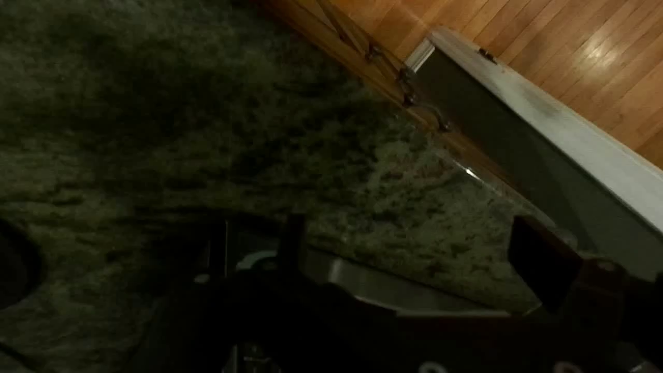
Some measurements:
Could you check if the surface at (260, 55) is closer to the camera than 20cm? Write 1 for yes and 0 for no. 0
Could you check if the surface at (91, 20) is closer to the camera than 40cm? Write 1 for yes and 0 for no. 1
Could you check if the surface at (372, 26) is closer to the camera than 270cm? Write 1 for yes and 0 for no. 1
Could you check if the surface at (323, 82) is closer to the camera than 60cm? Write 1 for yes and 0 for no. 1
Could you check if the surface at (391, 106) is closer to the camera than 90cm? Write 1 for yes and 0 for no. 1
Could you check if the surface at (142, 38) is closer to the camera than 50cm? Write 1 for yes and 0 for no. 1
